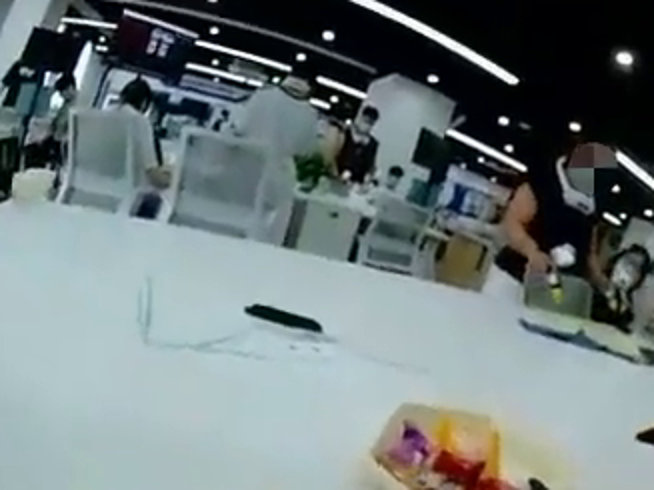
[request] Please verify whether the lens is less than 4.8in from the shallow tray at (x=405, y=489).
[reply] No.
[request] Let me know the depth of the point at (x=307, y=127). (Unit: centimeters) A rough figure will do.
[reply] 220cm.
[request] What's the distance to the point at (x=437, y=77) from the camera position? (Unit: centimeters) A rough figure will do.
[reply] 539cm.
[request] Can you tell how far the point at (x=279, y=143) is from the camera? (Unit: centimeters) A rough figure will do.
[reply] 214cm.
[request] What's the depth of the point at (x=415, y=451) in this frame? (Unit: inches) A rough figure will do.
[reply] 14in.
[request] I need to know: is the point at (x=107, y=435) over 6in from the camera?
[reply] Yes.
